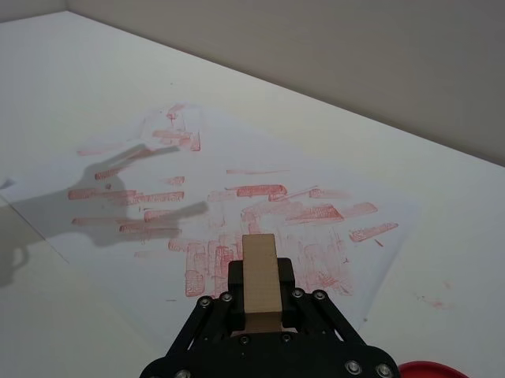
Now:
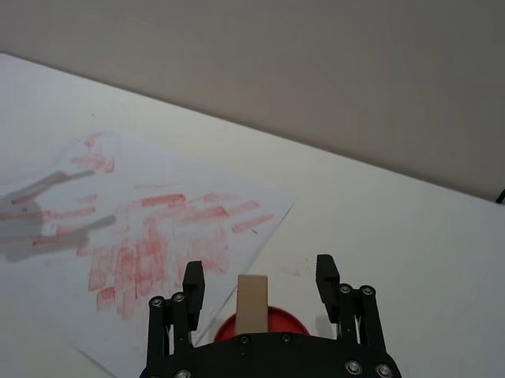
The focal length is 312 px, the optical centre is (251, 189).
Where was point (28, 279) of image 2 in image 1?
[116, 272]
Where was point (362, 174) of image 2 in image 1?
[503, 182]
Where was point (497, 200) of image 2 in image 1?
out of view
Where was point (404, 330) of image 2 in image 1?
out of view
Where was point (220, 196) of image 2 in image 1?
[328, 192]
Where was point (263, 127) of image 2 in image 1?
[367, 113]
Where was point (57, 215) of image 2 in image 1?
[142, 196]
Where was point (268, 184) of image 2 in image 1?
[384, 183]
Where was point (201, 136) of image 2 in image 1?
[295, 117]
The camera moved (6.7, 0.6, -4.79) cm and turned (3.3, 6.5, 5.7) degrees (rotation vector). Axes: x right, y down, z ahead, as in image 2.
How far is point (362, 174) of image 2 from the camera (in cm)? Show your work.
Match in image 1: (503, 182)
Lens distortion: small
With the camera's turn undone = (503, 182) rotated by (-3.3, -6.5, -5.7) degrees = (448, 178)
Shift in x = 448 - 362 = 86 px
Pixels from centre = 448 - 251 = 197 px
Depth = (focal length * move right - pixels from centre * move ahead) / shift = (312 * 6.7 - 197 * (-4.79)) / 86 = (2090.4 - (-943.63)) / 86 = 3034.03 / 86 = 35.3 cm
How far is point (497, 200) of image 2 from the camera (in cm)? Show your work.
Match in image 1: out of view, so can't triangulate
Depth ≈ 31.5 cm
